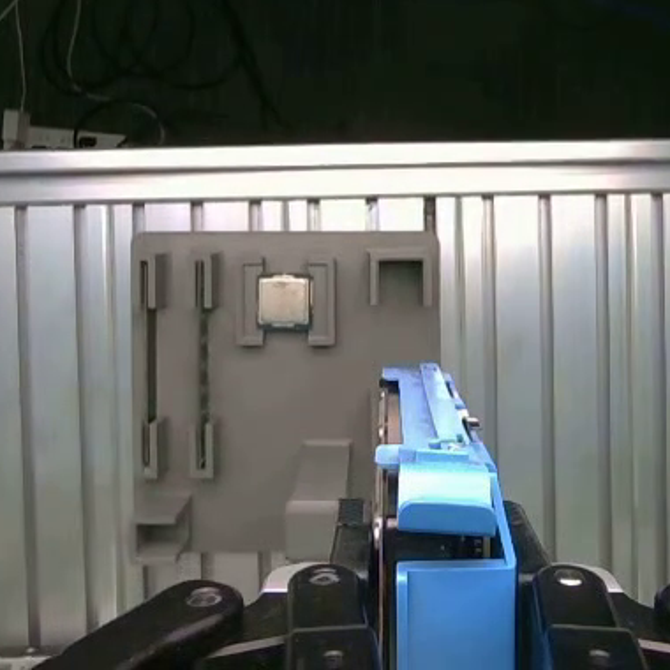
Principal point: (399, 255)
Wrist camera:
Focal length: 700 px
How is the disk positioned relative to the camera? Give its x, y, z in millimeters, where the axes are x forward, y left, z up.
(126, -8, -44)
Where would the small square chip be in the camera's coordinate system (x forward, y left, z up)? Give x, y, z in millimeters.
(455, 74, -29)
